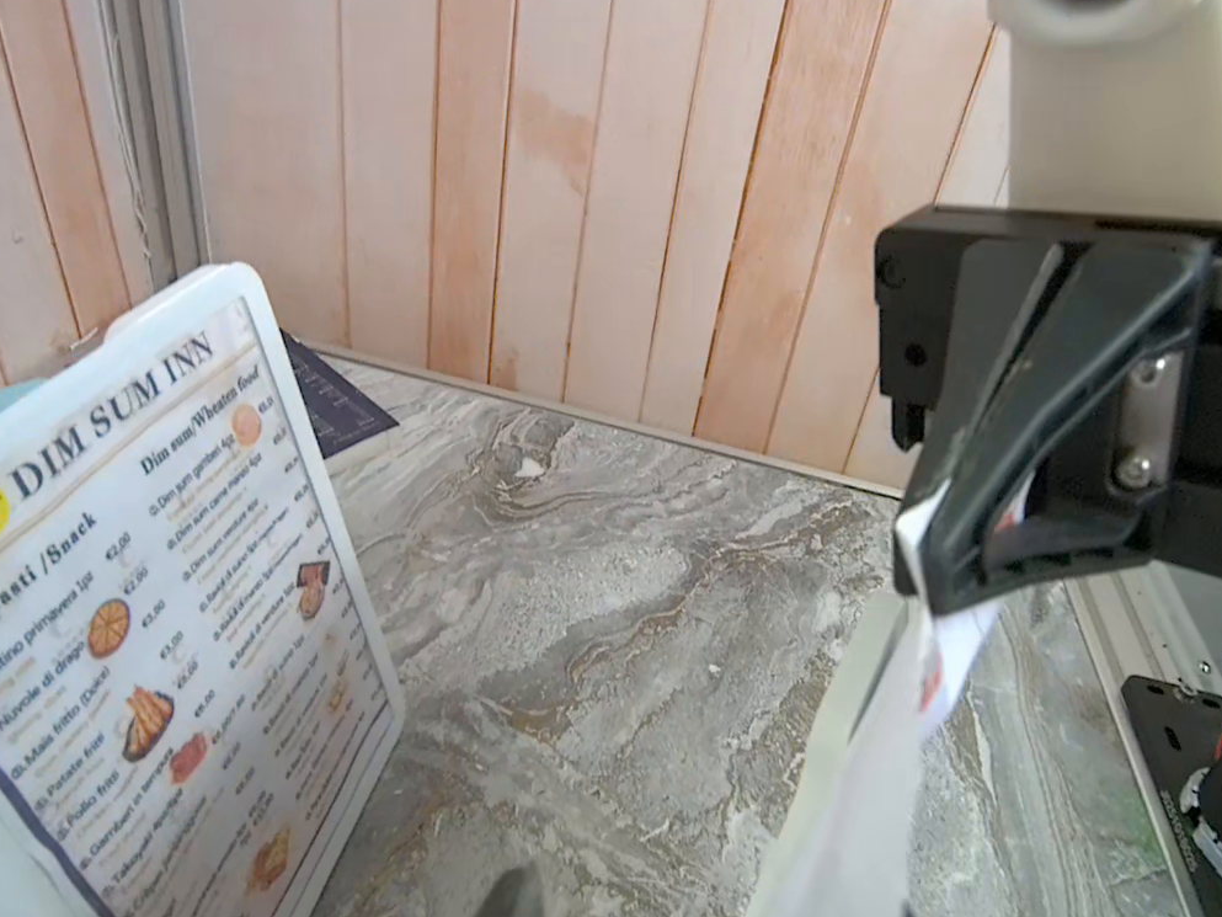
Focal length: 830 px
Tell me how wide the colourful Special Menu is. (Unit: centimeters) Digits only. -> 13.4
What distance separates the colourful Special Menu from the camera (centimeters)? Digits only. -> 23.6
